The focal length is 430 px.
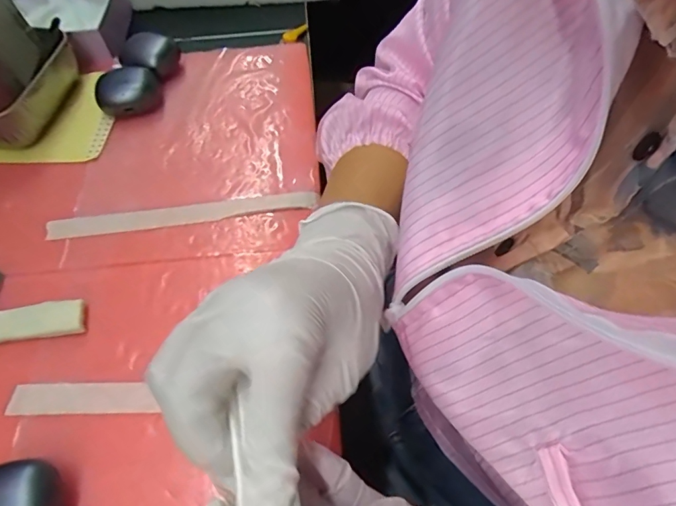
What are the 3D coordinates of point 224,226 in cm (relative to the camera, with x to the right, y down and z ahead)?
(-9.2, -2.2, 35.1)

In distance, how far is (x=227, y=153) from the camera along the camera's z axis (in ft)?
1.303

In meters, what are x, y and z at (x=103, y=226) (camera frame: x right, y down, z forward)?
(-0.190, -0.021, 0.352)

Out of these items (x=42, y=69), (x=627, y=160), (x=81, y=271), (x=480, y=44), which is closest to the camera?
(x=627, y=160)

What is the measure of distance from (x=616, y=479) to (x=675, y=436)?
0.074ft

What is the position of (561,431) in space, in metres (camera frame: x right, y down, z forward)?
(0.079, 0.063, 0.154)

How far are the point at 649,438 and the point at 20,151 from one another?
483 mm

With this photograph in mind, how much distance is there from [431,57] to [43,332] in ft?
1.069

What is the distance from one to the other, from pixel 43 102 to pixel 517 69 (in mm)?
396

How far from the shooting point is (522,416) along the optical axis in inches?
6.47

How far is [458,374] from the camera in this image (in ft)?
0.615

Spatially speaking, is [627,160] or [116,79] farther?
[116,79]

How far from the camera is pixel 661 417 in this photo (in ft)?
0.444

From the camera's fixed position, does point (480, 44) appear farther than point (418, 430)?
No

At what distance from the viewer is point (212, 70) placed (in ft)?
1.495

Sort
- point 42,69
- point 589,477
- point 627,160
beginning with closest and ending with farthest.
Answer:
point 589,477 < point 627,160 < point 42,69

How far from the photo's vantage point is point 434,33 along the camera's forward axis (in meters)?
0.288

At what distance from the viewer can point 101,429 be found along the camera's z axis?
0.271 metres

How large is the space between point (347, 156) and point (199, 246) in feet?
0.445

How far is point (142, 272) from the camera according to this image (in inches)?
13.01

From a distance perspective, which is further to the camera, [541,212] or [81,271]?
[81,271]

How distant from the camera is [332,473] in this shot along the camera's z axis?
182 millimetres

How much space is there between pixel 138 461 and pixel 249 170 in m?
0.236
